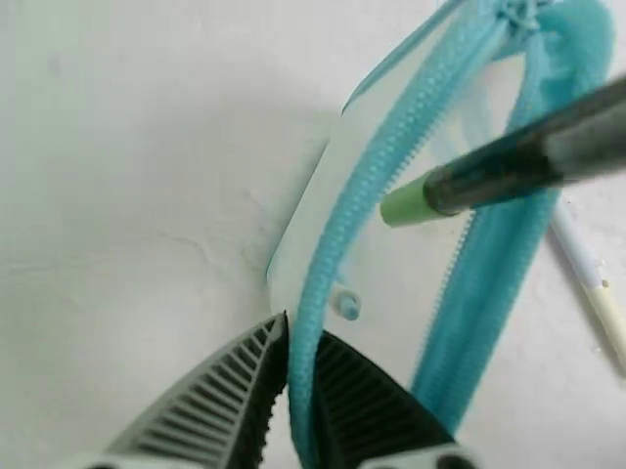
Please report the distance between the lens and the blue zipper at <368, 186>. The camera is 0.103 metres from the blue zipper at <368, 186>.
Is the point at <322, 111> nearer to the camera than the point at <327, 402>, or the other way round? The point at <327, 402>, it seems.
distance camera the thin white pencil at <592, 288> Roughly 0.284 metres from the viewpoint.
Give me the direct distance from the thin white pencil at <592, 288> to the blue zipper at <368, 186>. About 0.250 metres, straight-line.
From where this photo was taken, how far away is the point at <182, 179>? Maybe 0.313 metres.
